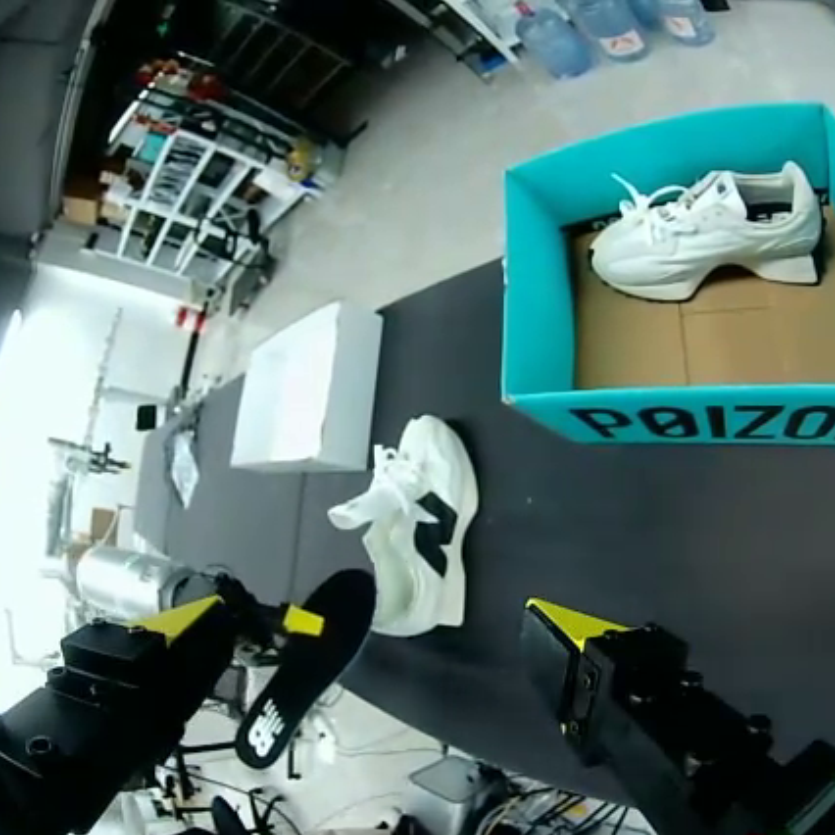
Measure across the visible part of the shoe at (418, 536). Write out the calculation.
Actual size ≈ 24.9 cm
Edges: (383, 448), (454, 624)
Size in pixels = √((454 - 383)² + (624 - 448)²) = 190 px
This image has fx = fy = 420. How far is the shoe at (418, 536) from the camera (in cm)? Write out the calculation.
Distance from the camera = focal length · actual size / size in pixels = 420 · 24.9 / 190 = 55.0 cm
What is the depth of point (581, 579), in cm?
40.1
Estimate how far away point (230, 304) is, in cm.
390.4
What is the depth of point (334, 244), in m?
2.63
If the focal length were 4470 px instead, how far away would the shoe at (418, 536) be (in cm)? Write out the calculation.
Distance from the camera = focal length · actual size / size in pixels = 4470 · 24.9 / 190 = 585.8 cm
